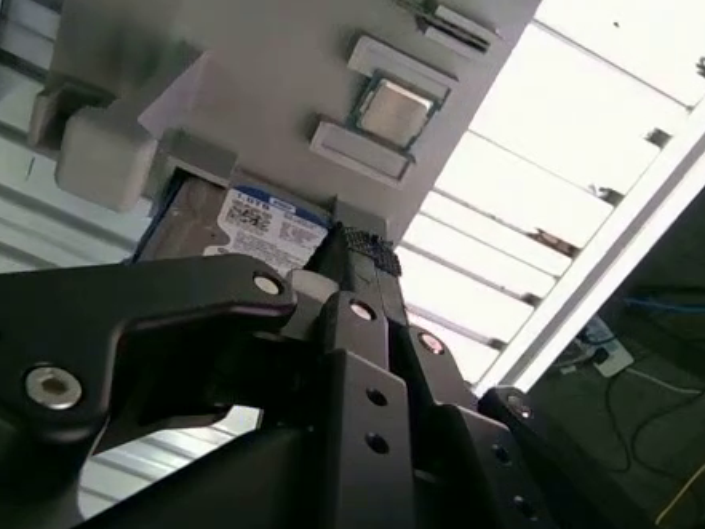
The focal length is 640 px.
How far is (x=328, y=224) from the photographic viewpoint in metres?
0.35

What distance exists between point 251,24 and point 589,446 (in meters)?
1.54

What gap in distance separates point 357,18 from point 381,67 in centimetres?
2.7

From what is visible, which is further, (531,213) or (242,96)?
(531,213)

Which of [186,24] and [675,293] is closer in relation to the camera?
[186,24]

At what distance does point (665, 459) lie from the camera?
5.333 ft

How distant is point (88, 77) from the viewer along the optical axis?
33.9 cm

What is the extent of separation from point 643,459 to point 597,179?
4.871ft

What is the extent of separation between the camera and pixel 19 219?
387 mm

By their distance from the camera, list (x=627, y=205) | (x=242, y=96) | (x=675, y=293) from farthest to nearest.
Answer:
(x=675, y=293) → (x=627, y=205) → (x=242, y=96)

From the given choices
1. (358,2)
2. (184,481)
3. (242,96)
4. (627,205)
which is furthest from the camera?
(627,205)

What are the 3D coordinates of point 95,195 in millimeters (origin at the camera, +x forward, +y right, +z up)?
(222, -91, 24)

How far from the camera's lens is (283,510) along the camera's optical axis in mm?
73

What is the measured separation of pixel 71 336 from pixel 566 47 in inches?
12.92

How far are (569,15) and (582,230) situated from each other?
0.12 m

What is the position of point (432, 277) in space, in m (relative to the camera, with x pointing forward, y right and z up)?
(0.410, 0.051, -0.009)

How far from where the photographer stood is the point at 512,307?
422 mm

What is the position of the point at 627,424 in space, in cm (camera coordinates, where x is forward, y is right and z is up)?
(156.6, 67.1, -39.2)

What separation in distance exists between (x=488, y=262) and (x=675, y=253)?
108.8cm

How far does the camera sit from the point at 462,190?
1.251 ft

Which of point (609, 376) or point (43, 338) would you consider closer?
point (43, 338)

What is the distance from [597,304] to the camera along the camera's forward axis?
419 millimetres

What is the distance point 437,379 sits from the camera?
0.375 feet
